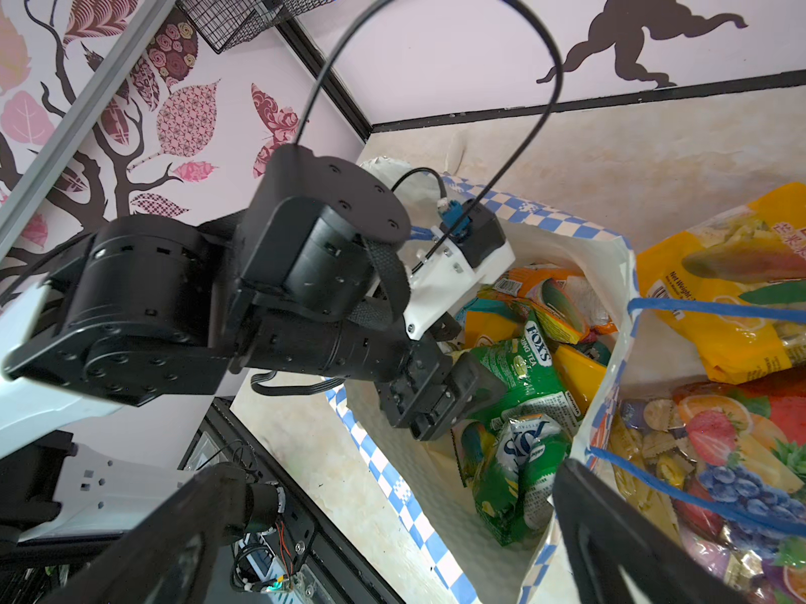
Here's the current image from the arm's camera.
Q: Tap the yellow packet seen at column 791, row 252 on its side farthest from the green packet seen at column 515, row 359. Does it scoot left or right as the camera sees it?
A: Left.
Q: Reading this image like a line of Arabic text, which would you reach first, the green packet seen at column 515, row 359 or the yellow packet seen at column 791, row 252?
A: The yellow packet.
